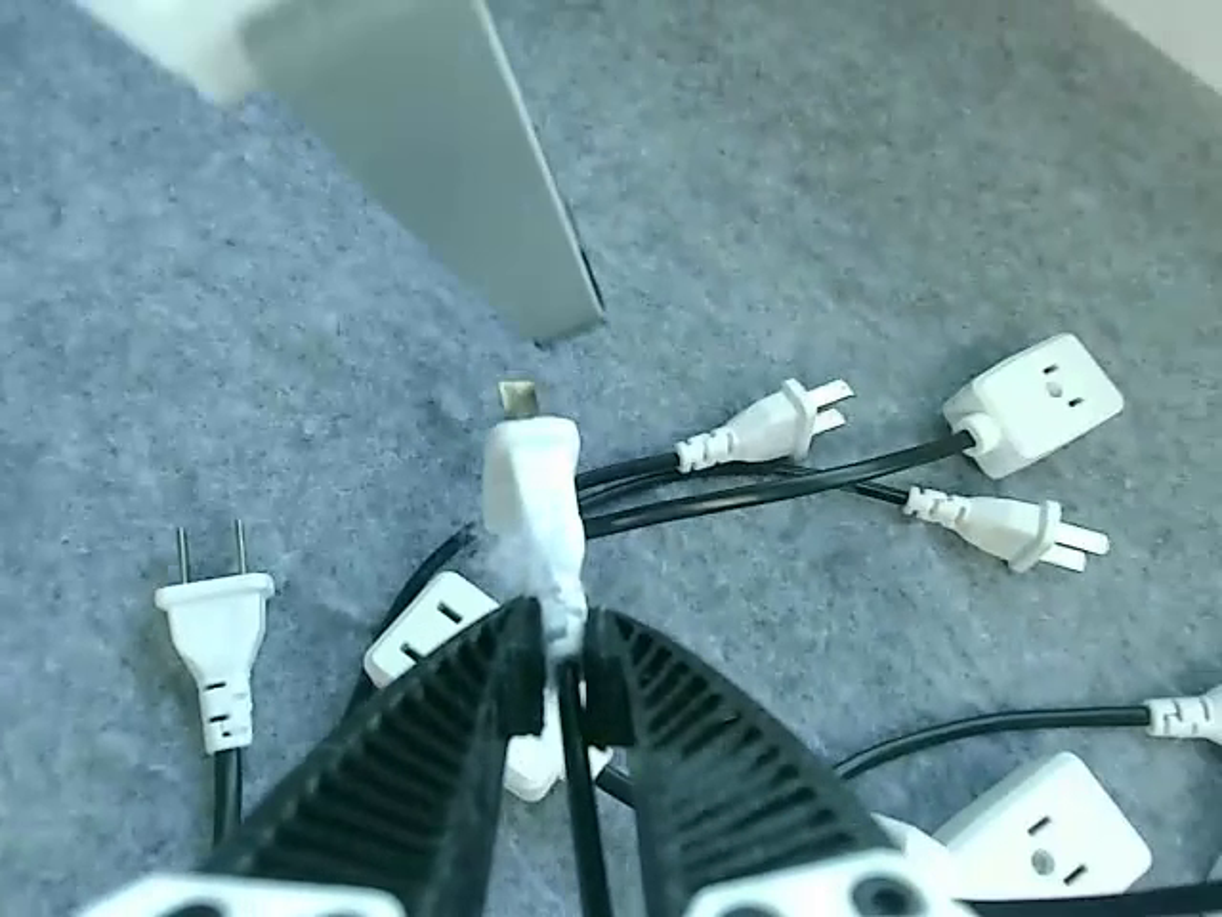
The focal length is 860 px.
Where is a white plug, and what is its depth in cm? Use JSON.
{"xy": [1045, 396], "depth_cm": 24.9}
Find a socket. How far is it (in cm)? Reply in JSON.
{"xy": [1045, 835], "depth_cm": 19.3}
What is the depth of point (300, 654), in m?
0.201
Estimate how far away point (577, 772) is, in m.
0.117
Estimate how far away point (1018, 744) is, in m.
0.223
